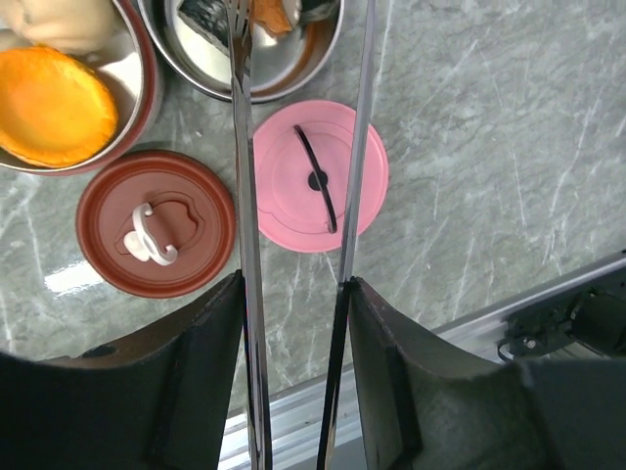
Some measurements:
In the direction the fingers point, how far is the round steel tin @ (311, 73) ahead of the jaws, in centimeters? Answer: 14.7 cm
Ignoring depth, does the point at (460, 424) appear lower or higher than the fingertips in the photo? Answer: lower
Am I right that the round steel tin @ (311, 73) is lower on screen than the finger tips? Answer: no
